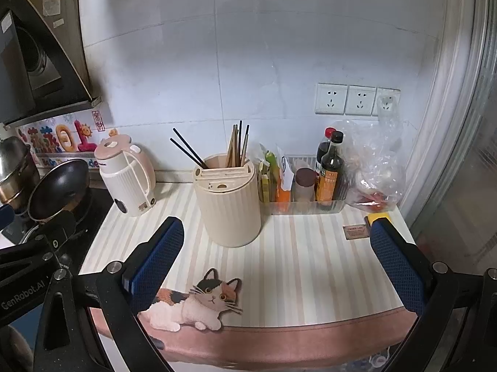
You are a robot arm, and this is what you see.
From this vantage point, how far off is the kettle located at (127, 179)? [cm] around 54.2 cm
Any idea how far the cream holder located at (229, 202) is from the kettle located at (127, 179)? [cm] around 34.9 cm
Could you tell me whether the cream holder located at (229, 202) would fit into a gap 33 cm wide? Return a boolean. true
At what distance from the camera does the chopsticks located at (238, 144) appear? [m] around 0.521 m
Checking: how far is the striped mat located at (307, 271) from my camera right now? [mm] around 492 mm
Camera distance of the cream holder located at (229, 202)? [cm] around 45.3 cm
